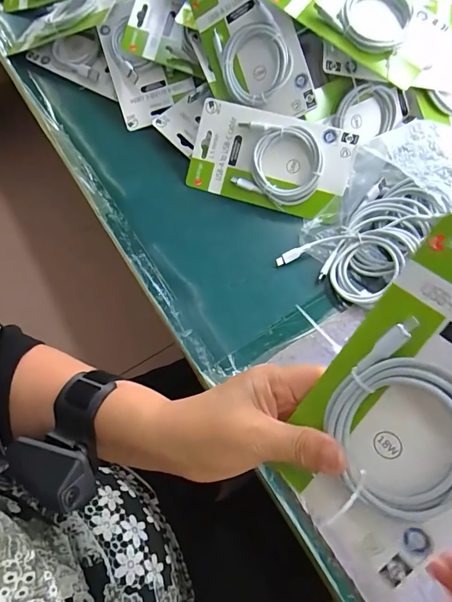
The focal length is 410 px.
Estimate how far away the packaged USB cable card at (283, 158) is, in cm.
46.1
